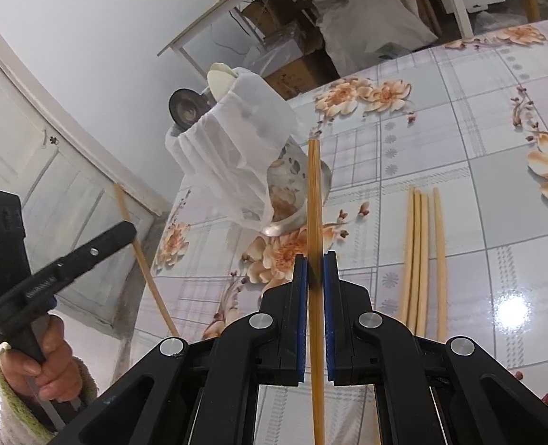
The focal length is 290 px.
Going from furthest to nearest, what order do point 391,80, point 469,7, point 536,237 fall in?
point 469,7 → point 391,80 → point 536,237

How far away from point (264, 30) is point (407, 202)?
1.718 meters

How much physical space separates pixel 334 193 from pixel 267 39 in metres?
1.305

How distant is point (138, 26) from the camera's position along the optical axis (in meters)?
1.418

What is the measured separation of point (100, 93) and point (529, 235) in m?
1.787

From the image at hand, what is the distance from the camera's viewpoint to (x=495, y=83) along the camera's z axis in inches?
9.82

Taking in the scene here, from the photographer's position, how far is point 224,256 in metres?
0.392

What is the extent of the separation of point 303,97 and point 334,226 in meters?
0.292

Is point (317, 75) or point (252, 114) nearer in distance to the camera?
point (252, 114)

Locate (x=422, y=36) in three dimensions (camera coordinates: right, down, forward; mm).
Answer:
(684, -886, 1060)

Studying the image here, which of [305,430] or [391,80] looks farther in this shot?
[391,80]

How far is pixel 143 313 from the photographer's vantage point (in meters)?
0.452

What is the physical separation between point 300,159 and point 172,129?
14.4 cm

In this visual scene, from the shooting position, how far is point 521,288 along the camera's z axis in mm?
154

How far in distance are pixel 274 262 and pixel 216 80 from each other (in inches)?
7.91

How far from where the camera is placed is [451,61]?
0.312m

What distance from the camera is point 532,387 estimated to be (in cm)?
11.3

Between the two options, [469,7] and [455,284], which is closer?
[455,284]

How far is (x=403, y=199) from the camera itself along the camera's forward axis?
0.866 ft

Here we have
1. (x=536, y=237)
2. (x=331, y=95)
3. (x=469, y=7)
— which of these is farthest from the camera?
(x=469, y=7)

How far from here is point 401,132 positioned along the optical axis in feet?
1.018

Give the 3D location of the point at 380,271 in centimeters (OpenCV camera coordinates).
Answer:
(9.2, 4.5, 24.3)

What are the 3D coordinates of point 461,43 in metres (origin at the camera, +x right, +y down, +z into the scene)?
(0.280, -0.274, 0.318)
